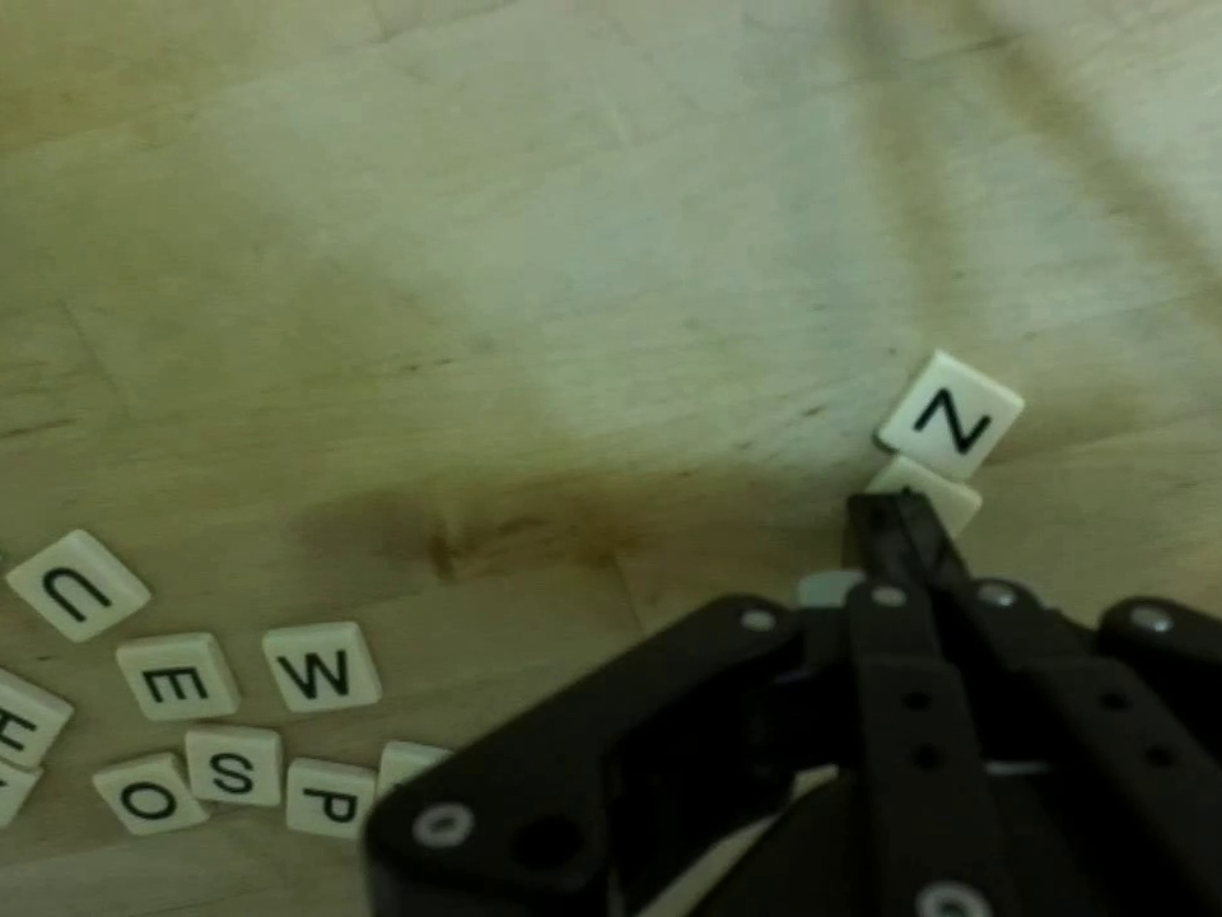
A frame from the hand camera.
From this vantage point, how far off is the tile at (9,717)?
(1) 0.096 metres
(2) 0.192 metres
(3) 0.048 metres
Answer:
2
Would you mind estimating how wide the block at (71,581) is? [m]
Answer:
0.019 metres
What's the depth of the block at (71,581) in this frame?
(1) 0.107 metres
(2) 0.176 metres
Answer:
2
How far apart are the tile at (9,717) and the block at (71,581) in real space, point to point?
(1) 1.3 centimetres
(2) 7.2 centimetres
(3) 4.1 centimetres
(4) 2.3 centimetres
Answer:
3
